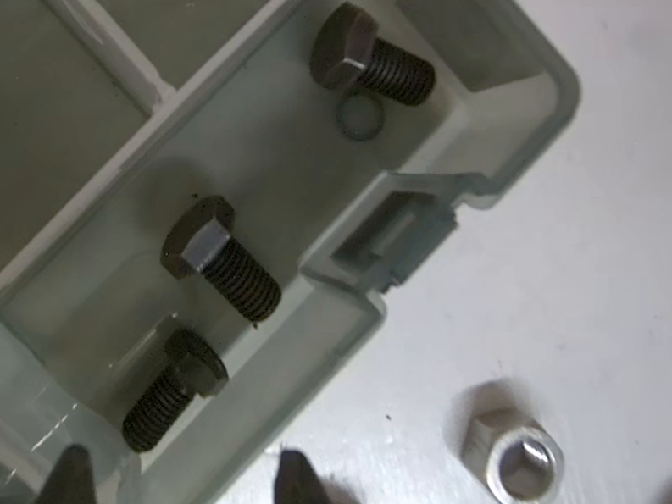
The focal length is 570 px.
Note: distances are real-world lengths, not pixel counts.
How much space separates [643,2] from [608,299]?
0.090 metres

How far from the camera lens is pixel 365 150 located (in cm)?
18.1

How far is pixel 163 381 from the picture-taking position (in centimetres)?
16.1

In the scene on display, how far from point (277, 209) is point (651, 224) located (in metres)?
0.121

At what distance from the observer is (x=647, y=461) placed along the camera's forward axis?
0.729 feet

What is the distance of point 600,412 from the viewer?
216mm

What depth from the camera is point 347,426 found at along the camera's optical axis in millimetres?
190

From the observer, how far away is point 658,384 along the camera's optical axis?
0.221m

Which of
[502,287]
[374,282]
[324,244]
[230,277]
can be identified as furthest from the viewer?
[502,287]

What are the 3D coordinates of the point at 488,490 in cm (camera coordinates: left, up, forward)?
(-4.1, -6.4, 19.7)

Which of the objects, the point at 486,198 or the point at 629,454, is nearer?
the point at 486,198

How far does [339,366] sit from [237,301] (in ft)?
0.127

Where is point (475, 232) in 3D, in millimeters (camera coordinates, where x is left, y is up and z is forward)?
(-41, 7, 197)

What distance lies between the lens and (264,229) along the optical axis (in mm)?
173

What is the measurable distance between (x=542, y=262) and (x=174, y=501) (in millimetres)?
133

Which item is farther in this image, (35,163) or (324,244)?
(324,244)

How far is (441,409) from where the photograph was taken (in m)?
0.199
